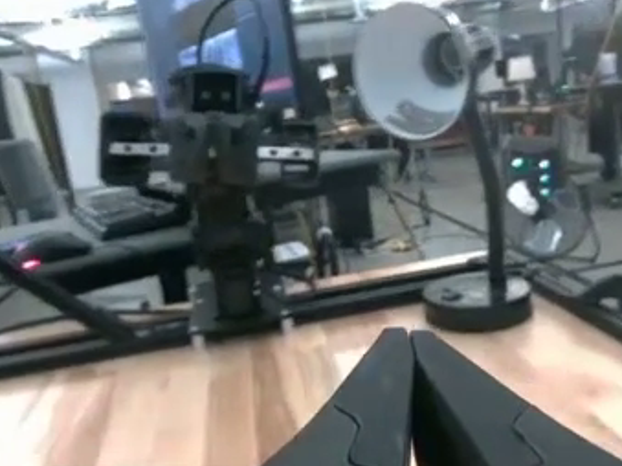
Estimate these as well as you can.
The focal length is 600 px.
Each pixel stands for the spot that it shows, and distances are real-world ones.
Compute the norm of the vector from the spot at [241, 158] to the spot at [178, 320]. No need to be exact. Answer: Straight line: 32 cm.
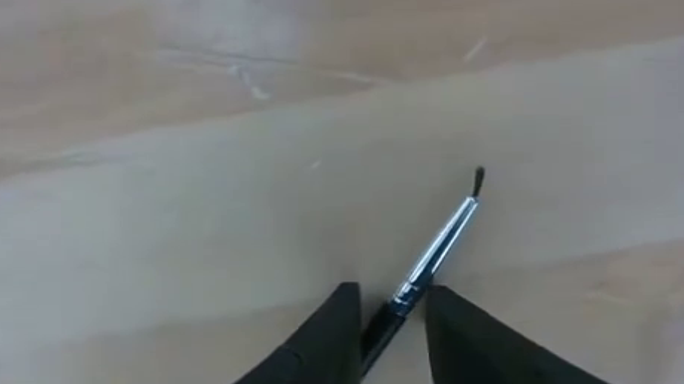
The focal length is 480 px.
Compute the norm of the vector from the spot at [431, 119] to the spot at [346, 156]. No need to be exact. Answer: Straight line: 2 cm.
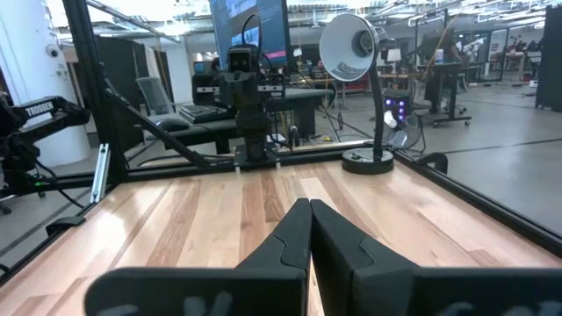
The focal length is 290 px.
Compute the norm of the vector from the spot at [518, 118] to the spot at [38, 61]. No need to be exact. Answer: Straight line: 684 cm.
